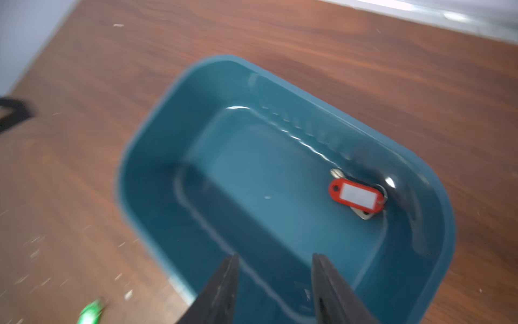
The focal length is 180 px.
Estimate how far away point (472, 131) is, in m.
0.18
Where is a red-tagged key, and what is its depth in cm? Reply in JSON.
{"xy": [351, 193], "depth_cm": 16.7}
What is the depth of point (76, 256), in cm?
23.3
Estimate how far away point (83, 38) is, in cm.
35.7
